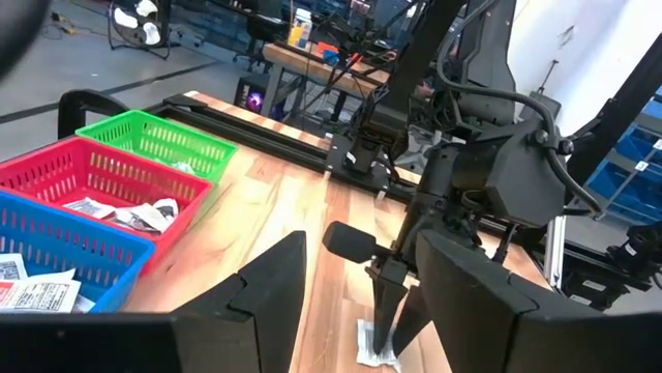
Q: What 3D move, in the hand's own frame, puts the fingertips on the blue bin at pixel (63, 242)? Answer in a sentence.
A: It's 22.8 cm left, 7.6 cm down and 13.9 cm forward.
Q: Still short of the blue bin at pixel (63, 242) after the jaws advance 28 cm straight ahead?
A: No.
